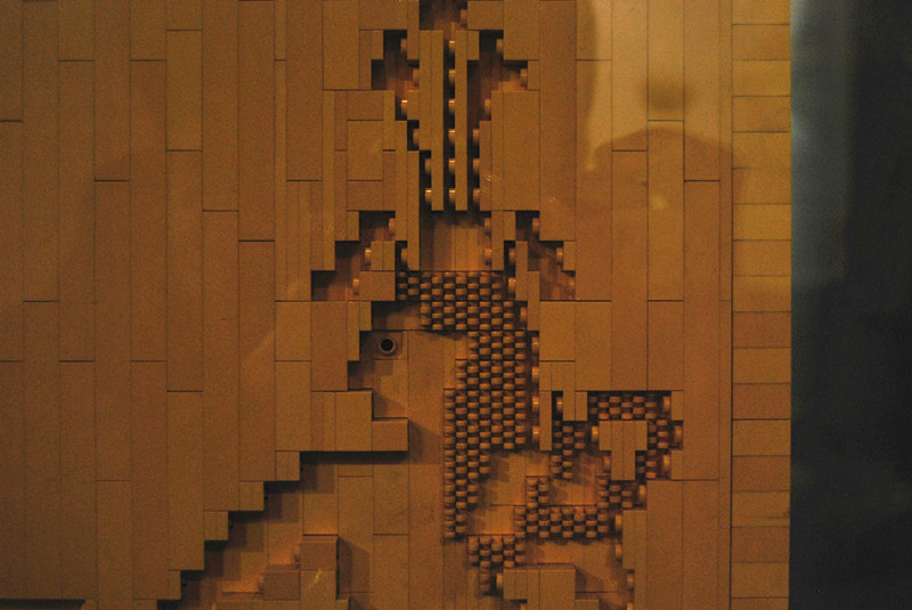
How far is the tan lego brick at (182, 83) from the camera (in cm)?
34.9
